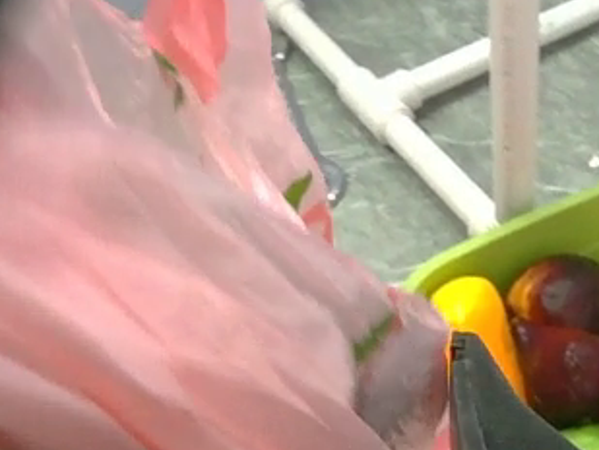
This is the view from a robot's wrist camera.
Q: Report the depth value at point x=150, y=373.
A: Approximately 0.079 metres.
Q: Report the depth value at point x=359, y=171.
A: Approximately 0.642 metres.
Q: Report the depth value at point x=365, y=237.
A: Approximately 0.595 metres.
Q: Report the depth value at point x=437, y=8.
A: Approximately 0.765 metres.
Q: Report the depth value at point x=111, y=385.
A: Approximately 0.077 metres.
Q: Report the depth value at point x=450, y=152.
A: Approximately 0.636 metres.
